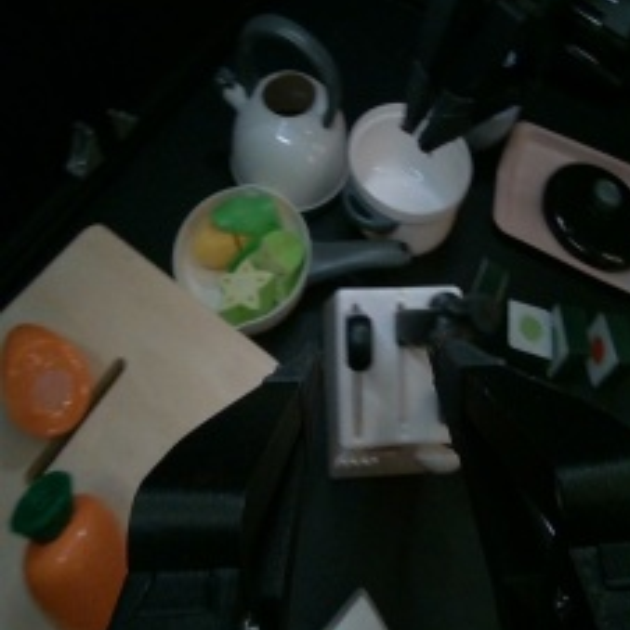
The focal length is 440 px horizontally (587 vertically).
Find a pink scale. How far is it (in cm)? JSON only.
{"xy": [522, 188], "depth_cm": 46.4}
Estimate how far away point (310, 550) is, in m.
0.293
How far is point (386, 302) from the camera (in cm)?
23.0
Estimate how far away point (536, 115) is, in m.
0.520
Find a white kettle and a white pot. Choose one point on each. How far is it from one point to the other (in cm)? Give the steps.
White kettle: at (285, 129), depth ≈ 39.8 cm
White pot: at (411, 190), depth ≈ 43.5 cm
Difference in the image plane ≈ 12.4 cm
Depth difference = 43.5 − 39.8 = 3.7 cm
Total distance = √(difference in the image plane² + depth difference²) = √(12.4² + 3.7²) = 12.9 cm
